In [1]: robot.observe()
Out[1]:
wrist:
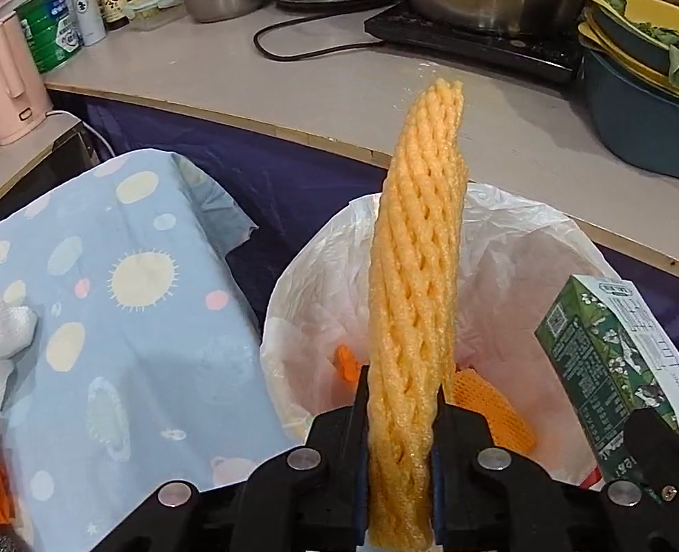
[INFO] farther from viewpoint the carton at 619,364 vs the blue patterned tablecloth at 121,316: the blue patterned tablecloth
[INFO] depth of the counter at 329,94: 17.4in
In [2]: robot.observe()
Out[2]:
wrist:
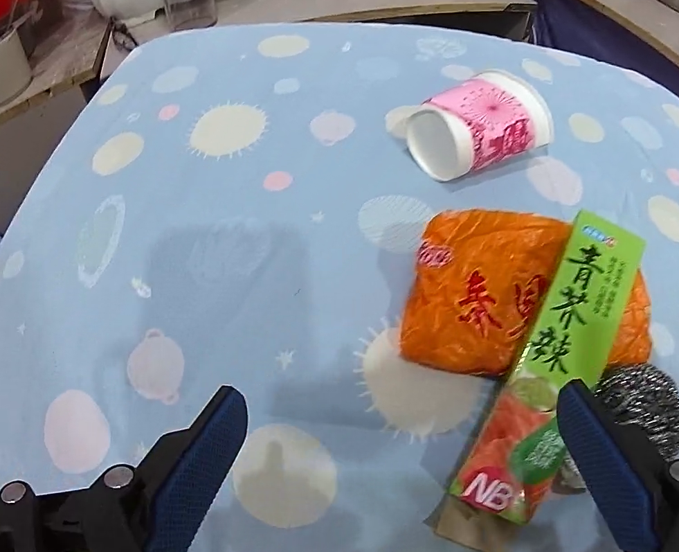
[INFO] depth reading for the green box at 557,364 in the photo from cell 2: 6.3in
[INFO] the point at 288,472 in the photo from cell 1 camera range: 3.0in
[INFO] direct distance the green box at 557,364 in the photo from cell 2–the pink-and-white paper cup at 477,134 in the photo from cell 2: 5.8in
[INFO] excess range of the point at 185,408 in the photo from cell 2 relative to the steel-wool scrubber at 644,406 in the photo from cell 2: 2.1in
